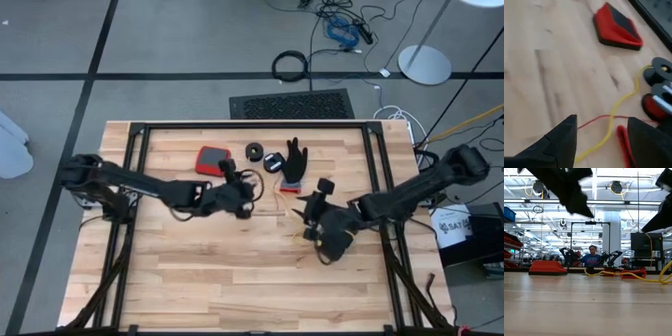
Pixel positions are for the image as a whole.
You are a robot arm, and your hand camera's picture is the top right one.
Measure how far the red case at (x=617, y=27) is from the gripper's fingertips.
Options: 20.1 inches | 11.9 inches
Answer: 11.9 inches
Measure how far the red spool at (x=659, y=104) is from the gripper's fingertips.
Options: 7.6 inches | 1.7 inches | 3.6 inches
Answer: 7.6 inches
Measure how far the black reel at (x=662, y=70) is from the gripper's fingertips.
Options: 20.8 inches | 10.7 inches
Answer: 10.7 inches
